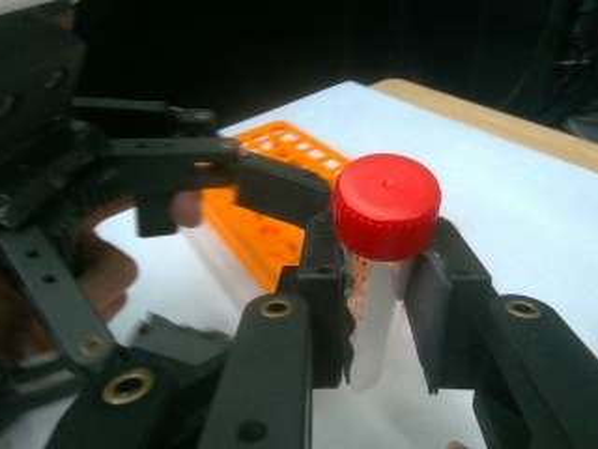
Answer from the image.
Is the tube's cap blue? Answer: No, the cap is red.
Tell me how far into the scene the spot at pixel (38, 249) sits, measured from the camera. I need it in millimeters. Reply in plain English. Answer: Roughly 120 millimeters.
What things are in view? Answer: A capped tube, an orange rack, black gripper parts, a hand and a white surface on a table are in view.
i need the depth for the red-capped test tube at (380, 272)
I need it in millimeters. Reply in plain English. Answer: It's about 75 millimeters away.
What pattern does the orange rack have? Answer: It has a grid of holes across it.
